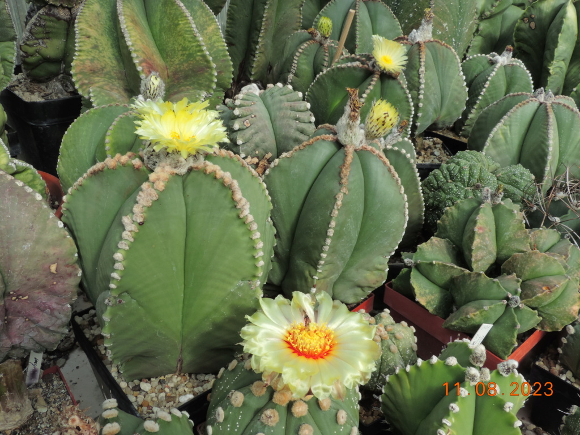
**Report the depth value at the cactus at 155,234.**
380 mm.

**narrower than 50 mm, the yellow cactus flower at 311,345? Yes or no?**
No.

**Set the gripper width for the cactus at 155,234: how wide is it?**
112 mm.

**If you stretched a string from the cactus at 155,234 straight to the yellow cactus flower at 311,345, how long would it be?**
104 mm.

